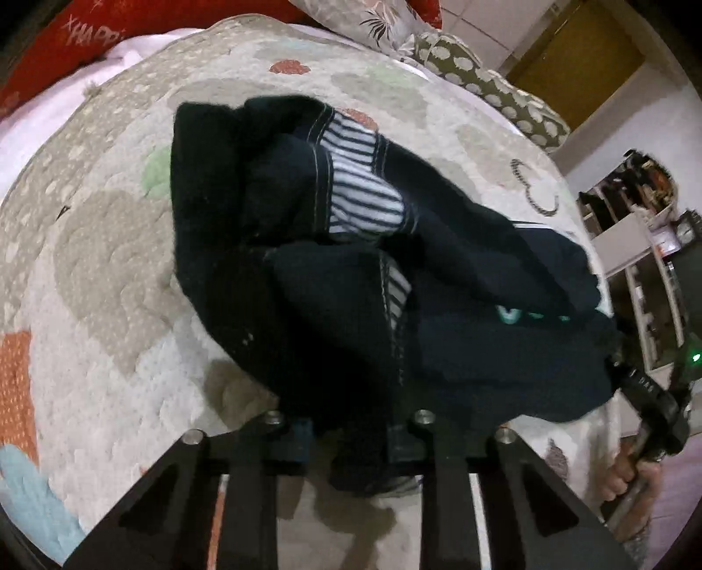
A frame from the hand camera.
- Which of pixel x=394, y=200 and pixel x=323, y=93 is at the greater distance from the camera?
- Pixel x=323, y=93.
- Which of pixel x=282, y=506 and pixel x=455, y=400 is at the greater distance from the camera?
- Pixel x=455, y=400.
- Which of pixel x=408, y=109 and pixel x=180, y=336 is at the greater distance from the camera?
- Pixel x=408, y=109.
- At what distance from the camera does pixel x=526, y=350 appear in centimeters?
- 15.8 centimeters.
